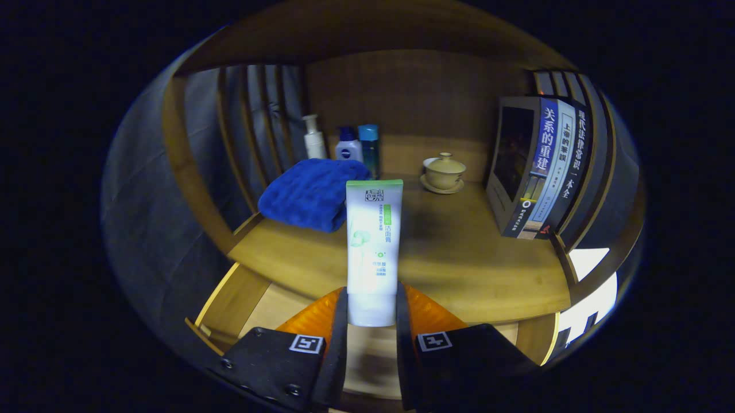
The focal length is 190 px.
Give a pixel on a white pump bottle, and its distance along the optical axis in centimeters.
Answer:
(313, 137), 40.1 centimeters

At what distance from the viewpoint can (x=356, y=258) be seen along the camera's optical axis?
0.131 meters

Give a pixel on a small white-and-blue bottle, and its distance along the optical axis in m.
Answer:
(348, 146), 0.389 m

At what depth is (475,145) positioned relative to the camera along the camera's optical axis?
0.348 m

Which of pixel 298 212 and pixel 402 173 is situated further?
pixel 402 173

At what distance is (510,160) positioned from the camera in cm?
23.1

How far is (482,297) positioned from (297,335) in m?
0.201

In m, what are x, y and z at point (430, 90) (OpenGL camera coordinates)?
(0.119, 0.291, -0.294)

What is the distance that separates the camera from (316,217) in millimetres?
267

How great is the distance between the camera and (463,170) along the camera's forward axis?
0.321 m

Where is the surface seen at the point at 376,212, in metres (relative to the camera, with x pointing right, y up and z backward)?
(0.003, 0.001, -0.132)

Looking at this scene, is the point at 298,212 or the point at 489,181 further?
the point at 489,181

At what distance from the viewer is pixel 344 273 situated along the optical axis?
0.736 feet

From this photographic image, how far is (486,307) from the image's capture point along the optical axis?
0.158m

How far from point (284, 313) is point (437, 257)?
274 millimetres

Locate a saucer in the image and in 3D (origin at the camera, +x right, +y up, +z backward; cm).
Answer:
(449, 191), at (15.5, 5.3, -35.4)

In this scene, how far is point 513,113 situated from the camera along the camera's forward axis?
0.187 meters

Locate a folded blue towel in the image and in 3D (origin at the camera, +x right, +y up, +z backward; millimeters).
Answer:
(313, 195), at (-95, 34, -290)

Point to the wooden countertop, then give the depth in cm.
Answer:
(459, 258), 22.7 cm

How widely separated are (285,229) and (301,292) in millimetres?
144

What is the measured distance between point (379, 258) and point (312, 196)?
0.657ft

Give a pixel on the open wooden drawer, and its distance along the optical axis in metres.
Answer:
(229, 304), 0.202 metres

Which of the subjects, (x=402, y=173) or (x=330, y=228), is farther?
(x=402, y=173)
